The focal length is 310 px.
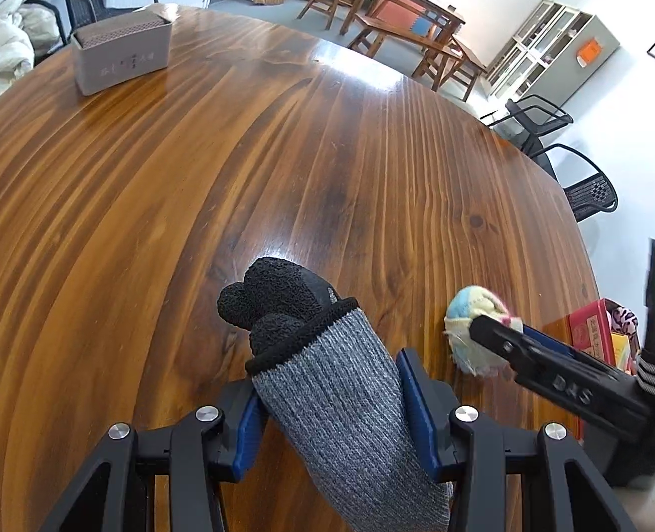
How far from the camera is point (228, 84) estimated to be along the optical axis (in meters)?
0.28

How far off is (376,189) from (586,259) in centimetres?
47.7

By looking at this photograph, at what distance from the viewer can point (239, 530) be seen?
11.7 centimetres

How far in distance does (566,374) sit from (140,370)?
8.72 inches

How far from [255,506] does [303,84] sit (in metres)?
0.40

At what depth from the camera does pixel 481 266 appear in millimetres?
283

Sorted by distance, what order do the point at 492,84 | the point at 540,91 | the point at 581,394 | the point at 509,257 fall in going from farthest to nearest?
1. the point at 492,84
2. the point at 540,91
3. the point at 509,257
4. the point at 581,394

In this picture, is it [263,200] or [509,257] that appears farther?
[509,257]

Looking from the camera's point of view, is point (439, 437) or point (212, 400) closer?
point (439, 437)

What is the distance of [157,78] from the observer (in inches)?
9.87

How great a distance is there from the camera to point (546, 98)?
2.16 metres

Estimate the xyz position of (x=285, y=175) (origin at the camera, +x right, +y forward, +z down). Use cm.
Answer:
(-3.4, 24.3, -7.4)

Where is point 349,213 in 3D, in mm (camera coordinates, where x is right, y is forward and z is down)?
(18, 248, -42)

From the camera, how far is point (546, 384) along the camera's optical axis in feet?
0.38

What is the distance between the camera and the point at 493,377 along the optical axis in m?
0.23

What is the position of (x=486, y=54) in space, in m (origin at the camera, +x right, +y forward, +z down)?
(2.216, 3.187, -3.031)

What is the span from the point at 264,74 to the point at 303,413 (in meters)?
0.36

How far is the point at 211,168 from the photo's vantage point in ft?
0.72

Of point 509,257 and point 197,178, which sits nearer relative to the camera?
point 197,178

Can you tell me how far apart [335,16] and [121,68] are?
347.1 cm

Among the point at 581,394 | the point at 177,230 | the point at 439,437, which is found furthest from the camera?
the point at 177,230

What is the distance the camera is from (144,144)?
208 mm

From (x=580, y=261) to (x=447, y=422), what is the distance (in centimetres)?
54.2
